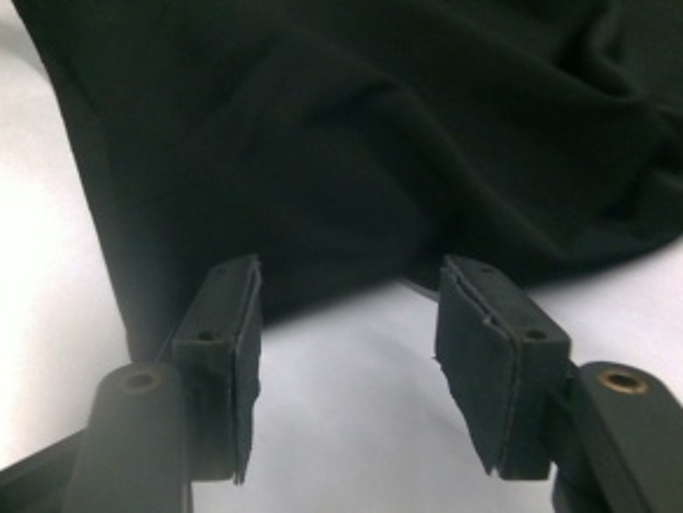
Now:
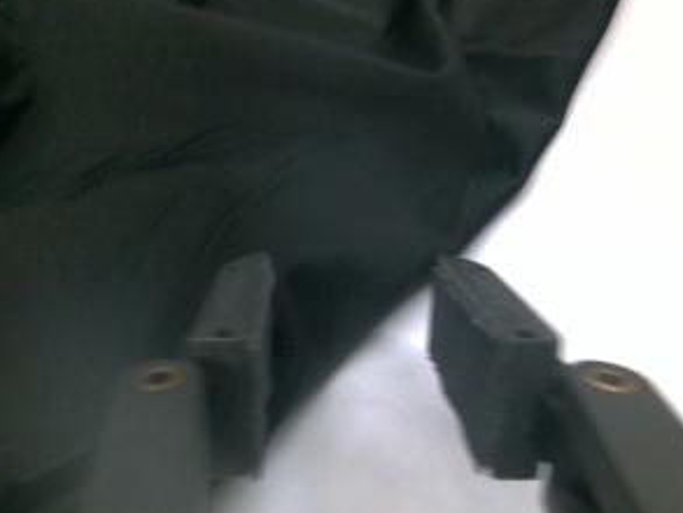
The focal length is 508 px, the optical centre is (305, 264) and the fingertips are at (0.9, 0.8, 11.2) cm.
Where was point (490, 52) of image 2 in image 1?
[671, 114]
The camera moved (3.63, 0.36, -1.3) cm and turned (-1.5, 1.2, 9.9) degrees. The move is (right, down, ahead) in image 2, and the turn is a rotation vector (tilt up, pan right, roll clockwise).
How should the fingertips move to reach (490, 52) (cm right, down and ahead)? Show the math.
Same point in image 1: (671, 114)
Lens distortion: small
Without the rotation = (671, 114) rotated by (1.5, -1.2, -9.9) degrees = (627, 42)
Parallax in x = 627 - 490 = 137 px
Pixels from centre = 627 - 305 = 322 px
Depth = (focal length · move right - pixels from centre · move ahead) / parallax = (508 · 3.63 - 322 · (-1.3)) / 137 = (1844.04 - (-418.6)) / 137 = 2262.64 / 137 = 16.5 cm
Right of the camera = (x - centre x) · depth / focal length = (490 - 305) · 16.5 / 508 = 6.0 cm
Down from the camera = (y - centre y) · depth / focal length = (52 - 264) · 16.5 / 508 = -6.9 cm
Offset = (right, down, depth) - fingertips = (6.0, -6.9, 16.5) - (0.9, 0.8, 11.2) = (5.1, -7.7, 5.3) cm
Between the fingers? no
